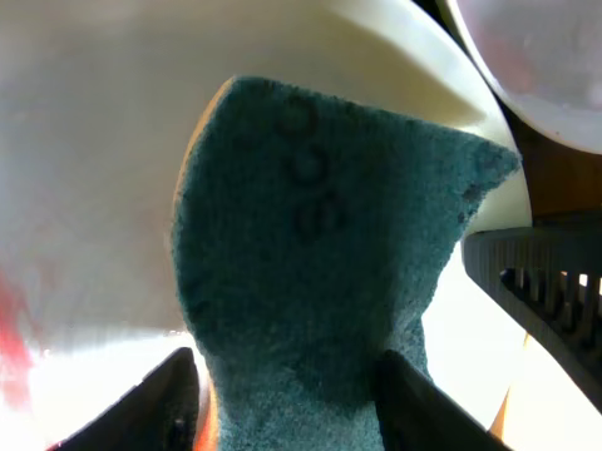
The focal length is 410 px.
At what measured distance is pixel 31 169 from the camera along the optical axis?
8.2cm

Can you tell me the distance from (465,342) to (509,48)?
9.1cm

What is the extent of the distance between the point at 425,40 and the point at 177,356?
0.290 ft

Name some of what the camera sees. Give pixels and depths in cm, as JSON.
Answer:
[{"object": "plate", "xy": [34, 139], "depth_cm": 8.0}, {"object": "sponge", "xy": [309, 288], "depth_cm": 8.3}]

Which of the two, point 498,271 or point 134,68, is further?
point 498,271

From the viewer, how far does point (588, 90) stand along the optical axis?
0.132m

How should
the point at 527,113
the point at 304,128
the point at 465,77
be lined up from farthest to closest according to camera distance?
the point at 527,113 > the point at 465,77 > the point at 304,128

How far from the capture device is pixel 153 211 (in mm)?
94

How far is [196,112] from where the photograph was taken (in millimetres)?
91

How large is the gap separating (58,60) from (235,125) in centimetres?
3.8

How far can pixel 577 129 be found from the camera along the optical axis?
0.129 meters

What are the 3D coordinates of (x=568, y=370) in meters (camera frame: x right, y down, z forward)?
(0.067, 0.036, 0.104)

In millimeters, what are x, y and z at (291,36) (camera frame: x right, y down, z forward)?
(-2, -41, 89)

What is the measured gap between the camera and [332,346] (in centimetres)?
8.9

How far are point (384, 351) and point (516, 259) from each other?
48 mm

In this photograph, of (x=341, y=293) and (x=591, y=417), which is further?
(x=591, y=417)

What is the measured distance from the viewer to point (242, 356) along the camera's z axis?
84 millimetres

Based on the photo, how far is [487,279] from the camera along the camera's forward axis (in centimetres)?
12.3
